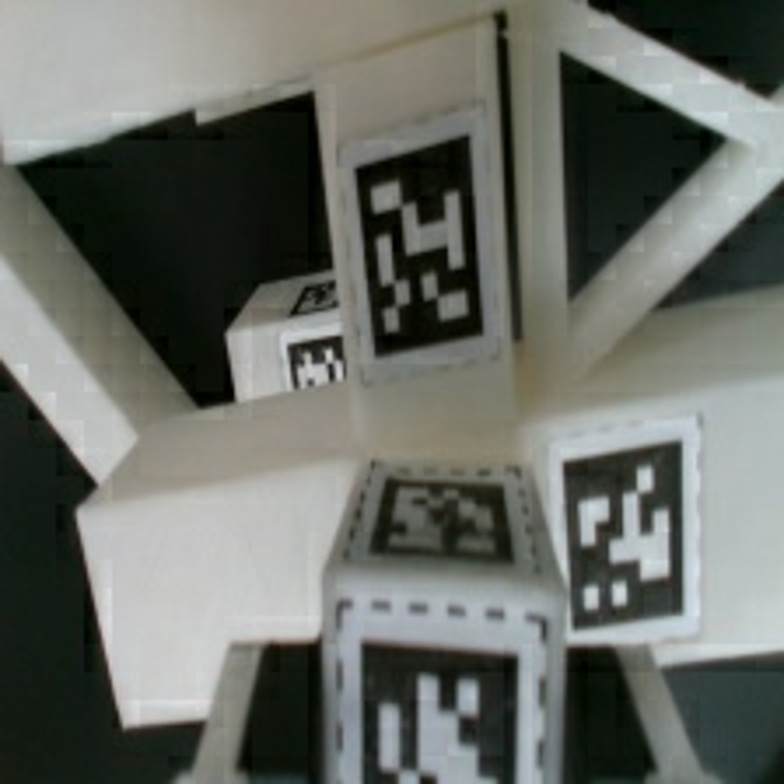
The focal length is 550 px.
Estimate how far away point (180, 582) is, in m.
0.118
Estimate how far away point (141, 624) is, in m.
0.121
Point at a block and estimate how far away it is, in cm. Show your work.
Pixel: (442, 645)
Endpoints: (327, 623), (561, 623)
Size in pixels = 561 - 327 = 234 px
True size ≈ 2.7 cm
Distance from the camera = focal length * true size / size in pixels = 550 * 2.7 / 234 = 6.3 cm
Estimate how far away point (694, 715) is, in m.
0.215
